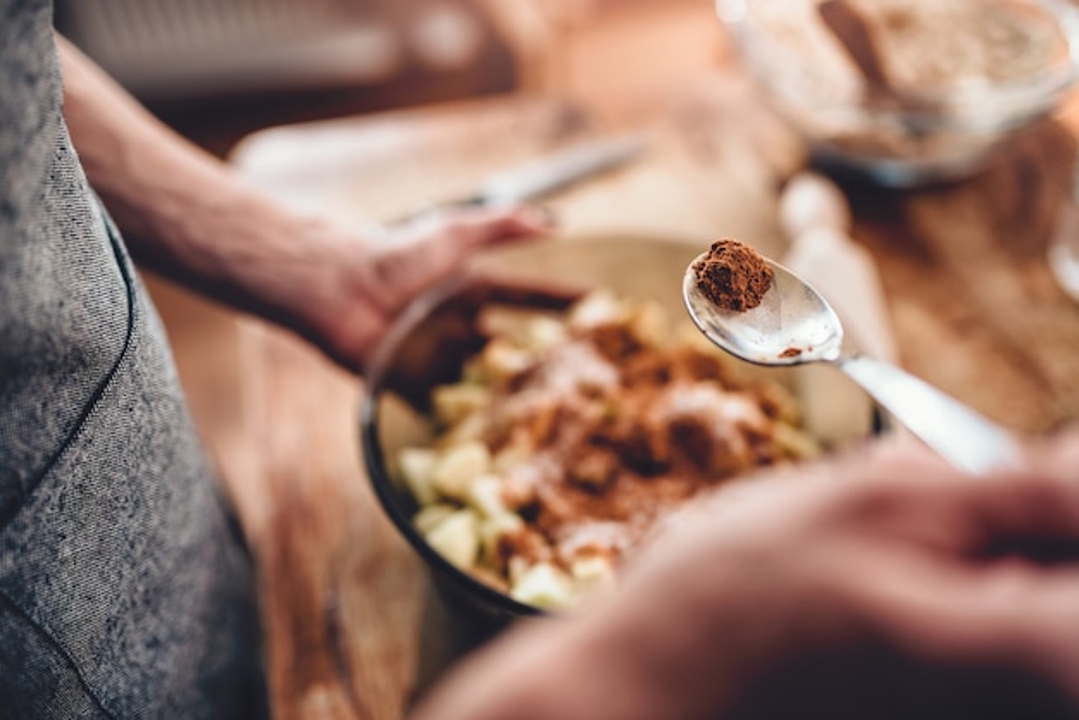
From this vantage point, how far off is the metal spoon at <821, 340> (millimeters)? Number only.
441
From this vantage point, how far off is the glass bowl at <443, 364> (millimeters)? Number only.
616
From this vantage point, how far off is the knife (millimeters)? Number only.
737
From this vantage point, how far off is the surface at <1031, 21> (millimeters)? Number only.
723
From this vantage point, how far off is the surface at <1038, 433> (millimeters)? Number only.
615
